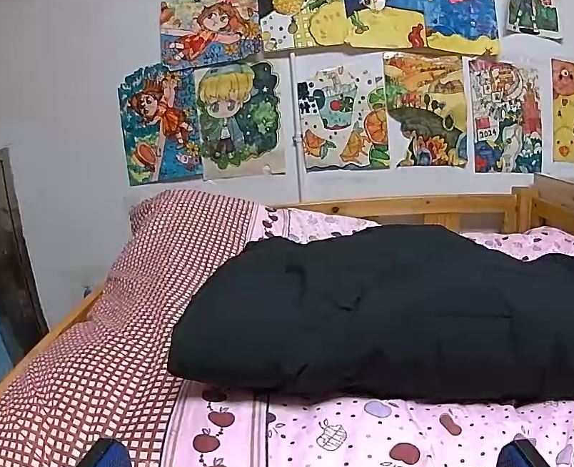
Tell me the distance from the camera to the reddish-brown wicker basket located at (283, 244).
I don't see any reddish-brown wicker basket in this image.
Locate a black garment and estimate the distance from the camera (centimetres).
(435, 312), 30.4cm
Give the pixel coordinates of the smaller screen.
This photo doesn't show any smaller screen.
